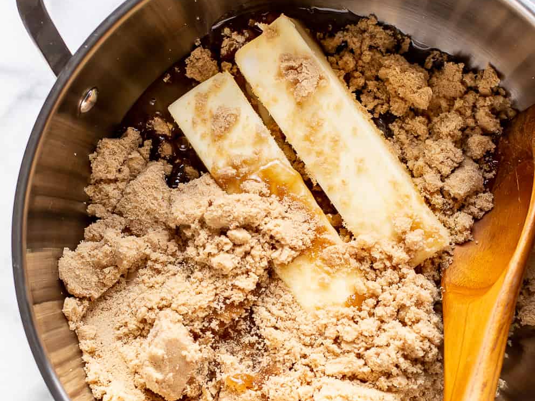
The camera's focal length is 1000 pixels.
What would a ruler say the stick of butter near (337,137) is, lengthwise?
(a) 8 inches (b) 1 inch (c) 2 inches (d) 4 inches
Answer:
d
